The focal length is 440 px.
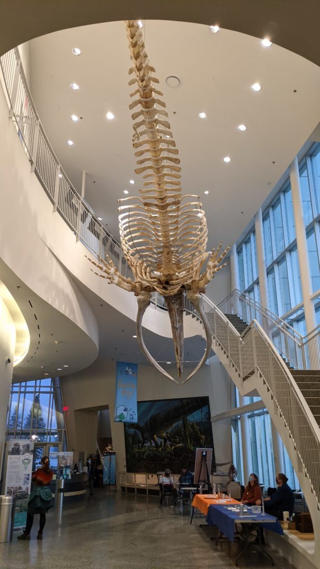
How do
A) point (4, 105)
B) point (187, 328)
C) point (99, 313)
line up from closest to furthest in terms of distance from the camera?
point (4, 105) → point (99, 313) → point (187, 328)

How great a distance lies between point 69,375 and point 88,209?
44.1 feet

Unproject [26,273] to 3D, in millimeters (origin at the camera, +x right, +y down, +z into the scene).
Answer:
(-2369, -203, 7918)

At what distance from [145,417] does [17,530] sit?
11.4 m

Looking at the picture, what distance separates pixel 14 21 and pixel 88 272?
29.6 ft

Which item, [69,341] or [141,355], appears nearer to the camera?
[69,341]

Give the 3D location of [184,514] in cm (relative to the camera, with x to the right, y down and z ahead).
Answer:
(70, 650, 1255)

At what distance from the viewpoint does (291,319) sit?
14.5m

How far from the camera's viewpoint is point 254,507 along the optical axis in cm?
745

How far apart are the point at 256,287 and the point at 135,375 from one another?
611cm

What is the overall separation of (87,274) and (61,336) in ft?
6.59

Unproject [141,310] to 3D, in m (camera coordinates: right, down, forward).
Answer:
(-0.41, 0.58, 9.84)

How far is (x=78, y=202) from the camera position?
38.1ft

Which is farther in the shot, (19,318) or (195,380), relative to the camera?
(195,380)

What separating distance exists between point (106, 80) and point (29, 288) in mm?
5612

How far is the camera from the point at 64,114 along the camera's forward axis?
38.7ft

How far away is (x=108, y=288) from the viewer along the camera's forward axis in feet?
41.2

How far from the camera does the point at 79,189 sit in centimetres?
1526

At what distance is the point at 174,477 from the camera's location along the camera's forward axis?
18.6 meters

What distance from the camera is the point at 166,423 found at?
66.9 feet

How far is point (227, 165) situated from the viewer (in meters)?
13.4

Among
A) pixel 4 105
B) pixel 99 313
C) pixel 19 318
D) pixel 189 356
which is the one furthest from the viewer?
pixel 189 356

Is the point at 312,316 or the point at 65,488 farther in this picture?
the point at 65,488
